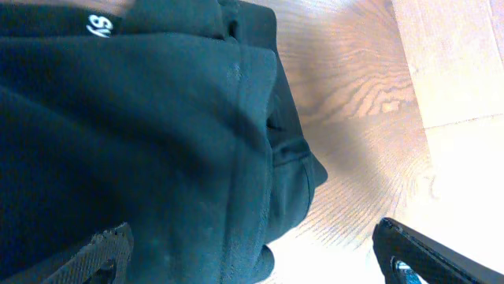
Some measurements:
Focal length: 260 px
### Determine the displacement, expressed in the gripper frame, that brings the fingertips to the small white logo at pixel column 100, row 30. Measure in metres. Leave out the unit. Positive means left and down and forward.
0.083, -0.066, 0.079

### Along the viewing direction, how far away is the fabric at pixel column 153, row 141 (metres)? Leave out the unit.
0.121

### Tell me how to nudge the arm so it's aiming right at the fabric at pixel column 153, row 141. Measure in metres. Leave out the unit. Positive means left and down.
0.047, -0.019

